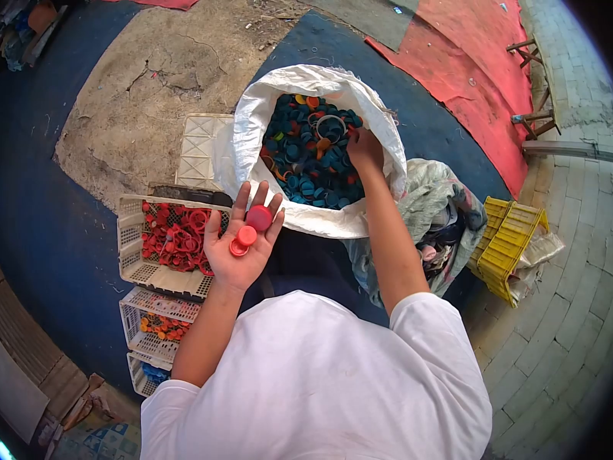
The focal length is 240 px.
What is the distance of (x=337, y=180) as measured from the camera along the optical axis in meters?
0.64

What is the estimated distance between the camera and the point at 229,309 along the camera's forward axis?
36.7 centimetres

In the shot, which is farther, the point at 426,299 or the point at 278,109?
the point at 278,109

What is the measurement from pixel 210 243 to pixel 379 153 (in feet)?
1.30

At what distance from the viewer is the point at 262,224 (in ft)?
1.19

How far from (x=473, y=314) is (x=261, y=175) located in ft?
6.96

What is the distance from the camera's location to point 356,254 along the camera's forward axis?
836mm

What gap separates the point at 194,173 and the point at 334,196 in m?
0.68

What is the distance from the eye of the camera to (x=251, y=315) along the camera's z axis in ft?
1.20

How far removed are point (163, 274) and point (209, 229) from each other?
2.241 ft

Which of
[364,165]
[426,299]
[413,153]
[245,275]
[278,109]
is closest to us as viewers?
[426,299]

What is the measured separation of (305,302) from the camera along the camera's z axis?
407 mm

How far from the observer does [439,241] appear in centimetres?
85.0

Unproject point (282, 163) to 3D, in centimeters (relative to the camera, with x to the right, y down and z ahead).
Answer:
(-6.2, -17.9, 61.7)

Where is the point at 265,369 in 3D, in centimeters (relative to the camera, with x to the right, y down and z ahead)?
(-4.6, 16.9, 24.4)

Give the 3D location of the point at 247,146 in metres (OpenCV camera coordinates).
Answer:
(-0.098, -0.142, 0.371)

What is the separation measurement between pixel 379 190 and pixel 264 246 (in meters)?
0.25

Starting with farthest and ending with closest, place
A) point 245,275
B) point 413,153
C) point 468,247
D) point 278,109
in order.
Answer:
point 413,153
point 468,247
point 278,109
point 245,275

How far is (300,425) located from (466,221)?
0.95m

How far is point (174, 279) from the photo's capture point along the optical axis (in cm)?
81.3

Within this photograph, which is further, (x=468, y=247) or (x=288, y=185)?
(x=468, y=247)

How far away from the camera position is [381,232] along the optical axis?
0.42 meters

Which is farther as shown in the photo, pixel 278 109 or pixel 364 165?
pixel 278 109
